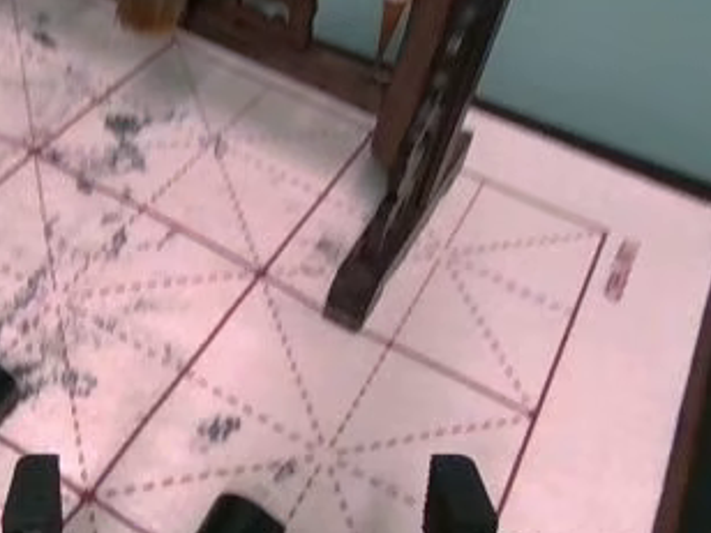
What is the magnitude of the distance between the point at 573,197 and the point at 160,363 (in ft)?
0.609

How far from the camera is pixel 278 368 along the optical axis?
28.9 cm

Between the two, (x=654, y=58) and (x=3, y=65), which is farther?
(x=654, y=58)

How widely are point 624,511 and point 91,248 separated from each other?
18.4cm

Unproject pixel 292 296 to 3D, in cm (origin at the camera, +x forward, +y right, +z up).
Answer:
(31.1, -2.2, -1.0)

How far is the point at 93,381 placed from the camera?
27.1 cm

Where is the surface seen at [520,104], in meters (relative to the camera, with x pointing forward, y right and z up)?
(0.423, 0.073, 0.074)

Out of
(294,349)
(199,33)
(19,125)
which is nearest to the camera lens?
(294,349)

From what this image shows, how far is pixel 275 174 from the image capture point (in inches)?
13.82

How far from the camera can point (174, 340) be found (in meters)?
0.288

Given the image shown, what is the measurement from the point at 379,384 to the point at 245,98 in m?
0.147

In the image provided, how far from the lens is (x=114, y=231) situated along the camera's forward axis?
0.312 meters

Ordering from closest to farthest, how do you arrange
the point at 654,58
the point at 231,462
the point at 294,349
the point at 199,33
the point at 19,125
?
the point at 231,462 < the point at 294,349 < the point at 199,33 < the point at 19,125 < the point at 654,58

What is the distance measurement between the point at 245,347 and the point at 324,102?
13.8 centimetres

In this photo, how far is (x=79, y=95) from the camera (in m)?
0.357

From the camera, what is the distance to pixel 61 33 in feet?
1.258

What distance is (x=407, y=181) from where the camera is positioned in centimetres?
28.8

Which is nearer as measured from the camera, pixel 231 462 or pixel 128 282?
pixel 231 462

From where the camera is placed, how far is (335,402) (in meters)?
0.286

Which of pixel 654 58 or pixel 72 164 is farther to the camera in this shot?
pixel 654 58

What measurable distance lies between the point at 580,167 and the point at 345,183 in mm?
104

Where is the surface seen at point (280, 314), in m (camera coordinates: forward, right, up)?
(0.304, -0.026, -0.016)

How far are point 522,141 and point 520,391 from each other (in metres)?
0.134
